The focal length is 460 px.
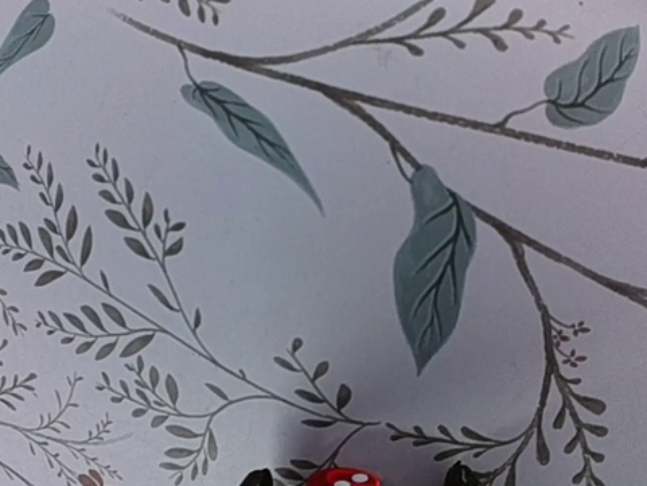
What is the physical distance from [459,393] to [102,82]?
0.110 m

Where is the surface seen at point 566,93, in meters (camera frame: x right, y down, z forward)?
(0.049, -0.031, 0.080)

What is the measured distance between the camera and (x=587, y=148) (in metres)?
0.080

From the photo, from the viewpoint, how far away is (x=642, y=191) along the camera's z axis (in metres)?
0.078

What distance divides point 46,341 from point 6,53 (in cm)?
8.5

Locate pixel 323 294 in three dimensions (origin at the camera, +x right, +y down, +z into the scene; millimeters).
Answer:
(0, 10, 93)

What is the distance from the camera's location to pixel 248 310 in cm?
9.7

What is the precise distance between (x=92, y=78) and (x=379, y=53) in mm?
71

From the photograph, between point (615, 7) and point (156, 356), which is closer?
point (615, 7)

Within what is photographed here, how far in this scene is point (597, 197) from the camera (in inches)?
3.17

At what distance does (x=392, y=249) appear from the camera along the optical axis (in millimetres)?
90

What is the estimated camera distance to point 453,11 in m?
0.083

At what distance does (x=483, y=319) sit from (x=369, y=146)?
0.136 feet

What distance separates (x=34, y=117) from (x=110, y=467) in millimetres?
98

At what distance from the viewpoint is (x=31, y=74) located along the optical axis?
10.5cm

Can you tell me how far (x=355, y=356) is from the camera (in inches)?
3.65

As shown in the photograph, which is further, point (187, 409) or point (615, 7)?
point (187, 409)

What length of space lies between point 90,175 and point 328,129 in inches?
2.35

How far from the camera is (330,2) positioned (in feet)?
0.289

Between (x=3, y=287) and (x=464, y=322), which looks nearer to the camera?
(x=464, y=322)

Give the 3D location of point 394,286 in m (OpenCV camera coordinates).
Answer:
(0.014, 0.009, 0.090)
